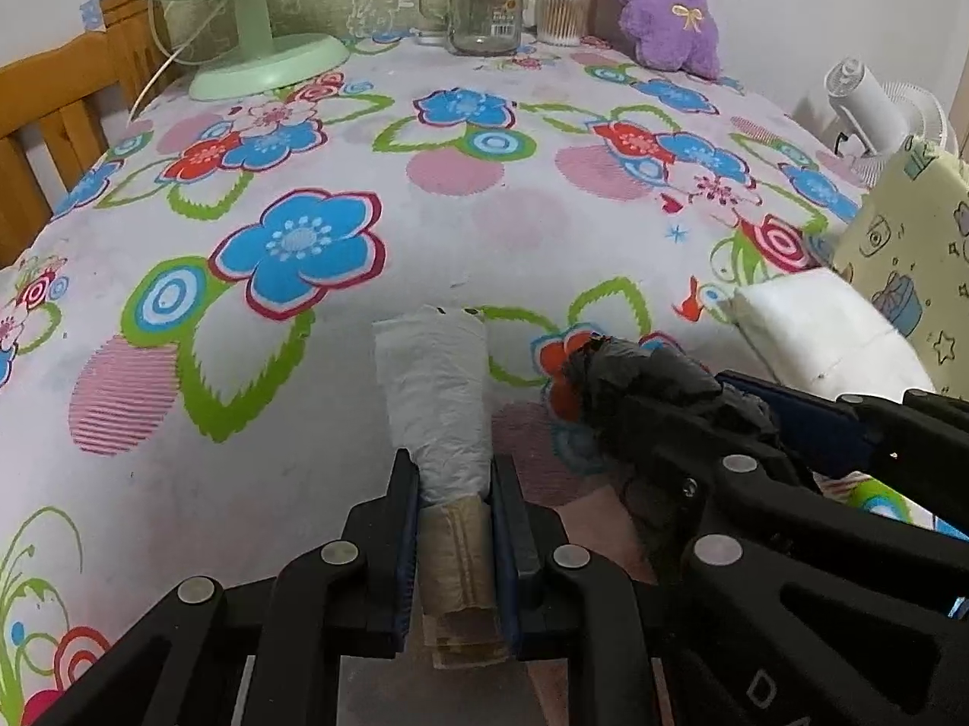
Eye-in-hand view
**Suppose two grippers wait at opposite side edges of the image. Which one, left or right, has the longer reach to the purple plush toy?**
Left

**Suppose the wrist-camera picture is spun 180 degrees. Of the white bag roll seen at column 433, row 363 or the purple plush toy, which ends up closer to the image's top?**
The white bag roll

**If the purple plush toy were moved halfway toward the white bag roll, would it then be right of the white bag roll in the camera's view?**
Yes

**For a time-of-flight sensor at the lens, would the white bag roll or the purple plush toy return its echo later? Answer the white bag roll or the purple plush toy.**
The purple plush toy

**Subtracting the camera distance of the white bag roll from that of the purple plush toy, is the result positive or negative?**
Positive

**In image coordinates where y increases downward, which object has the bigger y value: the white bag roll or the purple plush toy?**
The white bag roll

